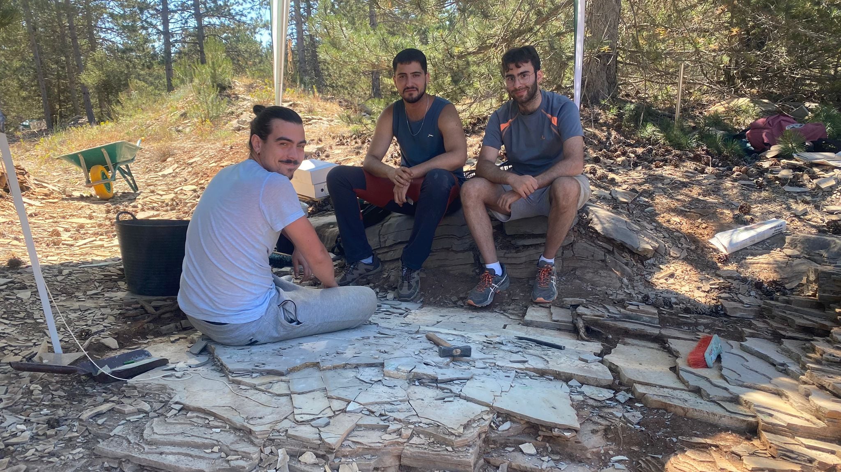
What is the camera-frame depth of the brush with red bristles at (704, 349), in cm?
271.8
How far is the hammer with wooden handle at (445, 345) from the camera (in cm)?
273.4
